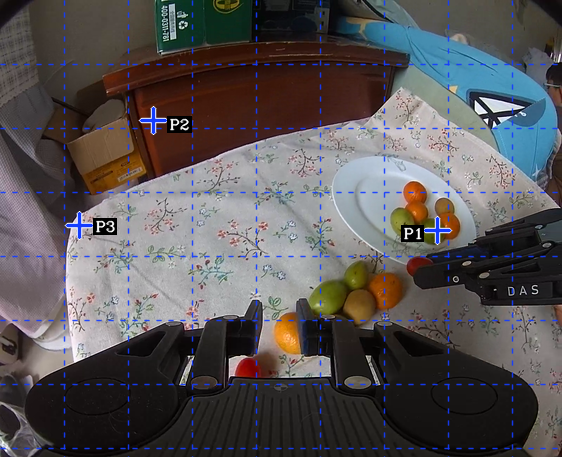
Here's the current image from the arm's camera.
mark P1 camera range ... 25.5 cm
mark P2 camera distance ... 28.2 cm
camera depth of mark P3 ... 26.6 cm
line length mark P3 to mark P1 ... 43.6 cm
